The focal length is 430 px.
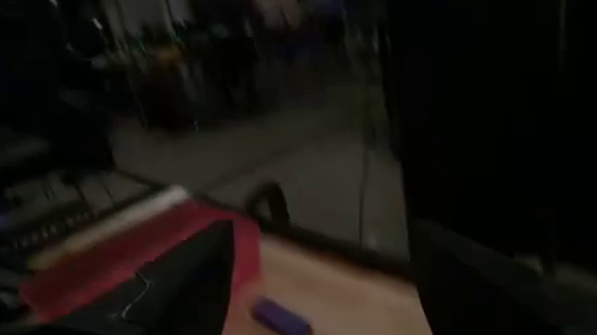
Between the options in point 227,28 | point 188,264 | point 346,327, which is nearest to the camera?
point 188,264

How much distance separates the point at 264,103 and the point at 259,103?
61 mm

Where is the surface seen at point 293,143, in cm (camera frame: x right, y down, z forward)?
(-4.1, -20.7, 362.8)

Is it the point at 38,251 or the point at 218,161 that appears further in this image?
the point at 218,161

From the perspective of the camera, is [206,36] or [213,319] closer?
[213,319]

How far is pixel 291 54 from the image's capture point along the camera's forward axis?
4.749 m

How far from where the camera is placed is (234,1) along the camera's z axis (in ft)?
14.897

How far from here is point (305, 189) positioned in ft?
8.908

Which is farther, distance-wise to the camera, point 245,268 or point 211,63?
point 211,63

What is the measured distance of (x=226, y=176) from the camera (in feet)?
10.410

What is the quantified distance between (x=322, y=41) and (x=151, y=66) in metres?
1.917

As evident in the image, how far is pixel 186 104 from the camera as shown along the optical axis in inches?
190.51

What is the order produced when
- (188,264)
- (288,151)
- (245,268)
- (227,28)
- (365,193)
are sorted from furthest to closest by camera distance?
(227,28) → (288,151) → (365,193) → (245,268) → (188,264)

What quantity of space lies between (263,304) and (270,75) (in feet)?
14.769

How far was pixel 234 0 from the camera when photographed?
4.537m

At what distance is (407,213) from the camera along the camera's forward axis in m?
1.761

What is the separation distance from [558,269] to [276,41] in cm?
375.2

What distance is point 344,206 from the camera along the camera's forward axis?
2409mm

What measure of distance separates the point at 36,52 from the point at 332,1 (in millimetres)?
4744

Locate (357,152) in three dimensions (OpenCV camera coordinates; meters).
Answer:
(0.430, -0.113, 3.181)

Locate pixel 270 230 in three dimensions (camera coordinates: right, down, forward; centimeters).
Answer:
(-4.4, 9.5, 65.7)

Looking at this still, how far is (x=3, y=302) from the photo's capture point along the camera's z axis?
0.545 meters

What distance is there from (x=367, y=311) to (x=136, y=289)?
0.430m
